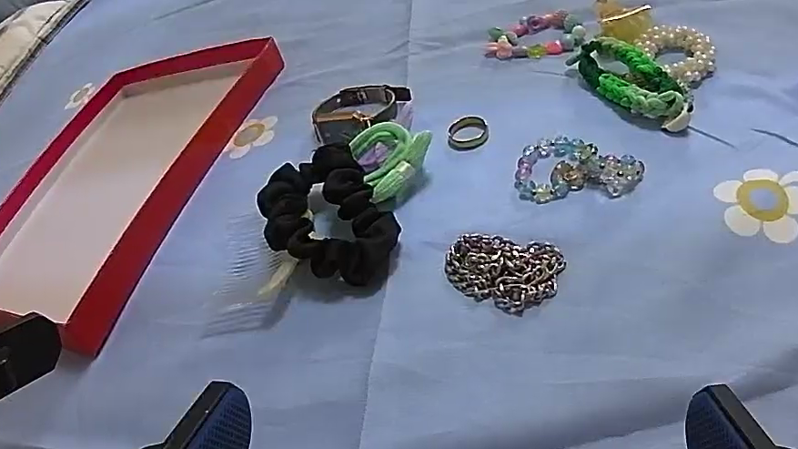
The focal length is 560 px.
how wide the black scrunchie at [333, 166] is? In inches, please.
about 1.9 inches
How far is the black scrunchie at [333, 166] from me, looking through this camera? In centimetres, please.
about 27.8 centimetres
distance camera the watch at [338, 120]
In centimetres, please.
about 32.4 centimetres
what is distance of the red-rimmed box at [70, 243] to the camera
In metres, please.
about 0.339 metres
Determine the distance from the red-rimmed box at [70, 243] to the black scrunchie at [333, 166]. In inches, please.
about 9.3 inches
